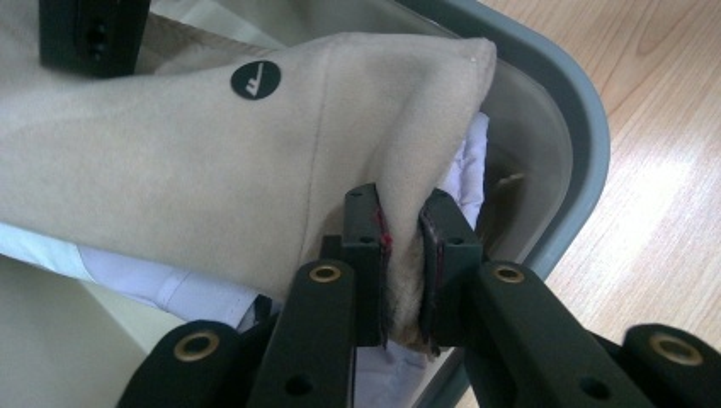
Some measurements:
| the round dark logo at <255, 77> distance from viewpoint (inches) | 4 |
